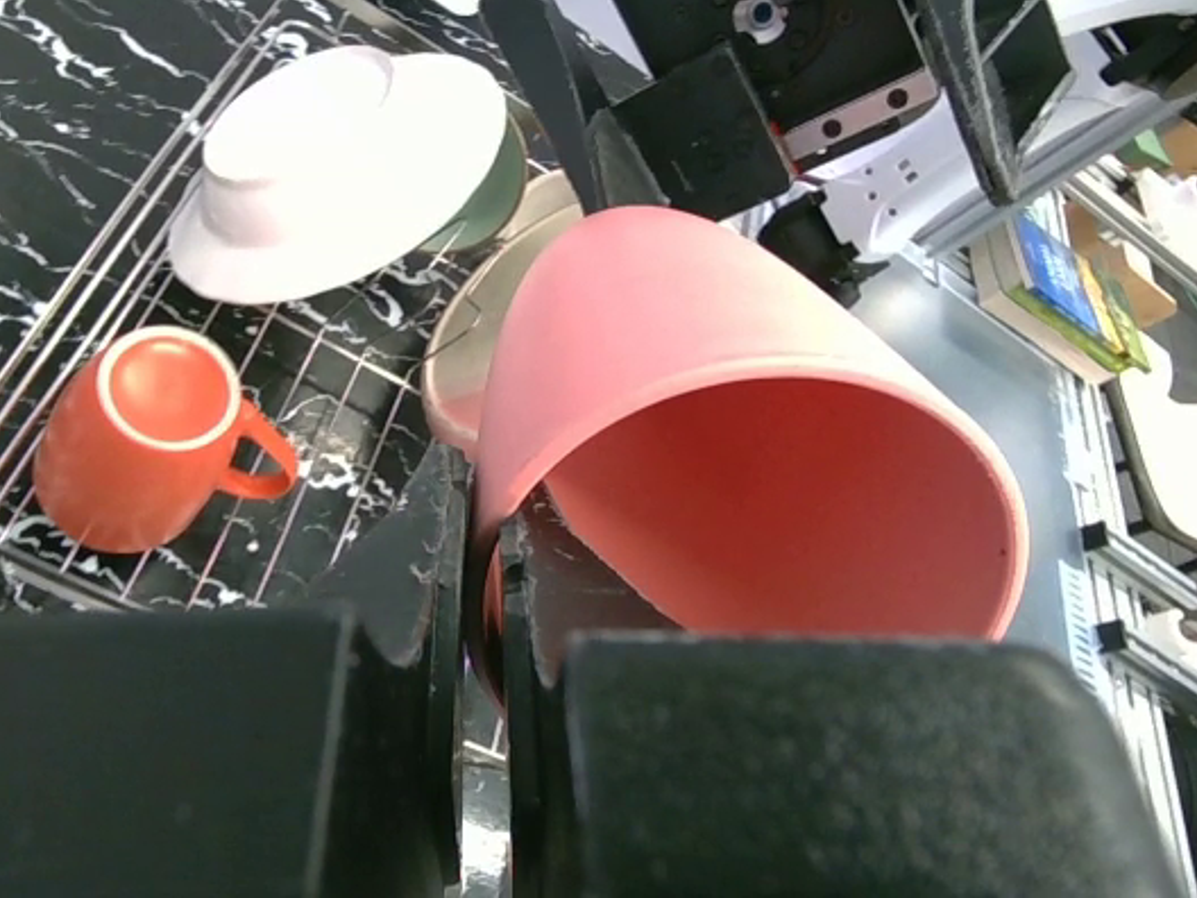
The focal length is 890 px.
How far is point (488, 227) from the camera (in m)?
0.58
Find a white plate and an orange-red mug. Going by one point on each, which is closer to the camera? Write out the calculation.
White plate: pixel (325, 182), depth: about 43.7 cm
Orange-red mug: pixel (148, 422), depth: about 35.4 cm
Compare the depths: 35.4 < 43.7
Answer: orange-red mug
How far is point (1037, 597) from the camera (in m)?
0.81
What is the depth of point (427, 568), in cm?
9.5
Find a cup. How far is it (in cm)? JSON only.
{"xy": [717, 427], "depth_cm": 18.8}
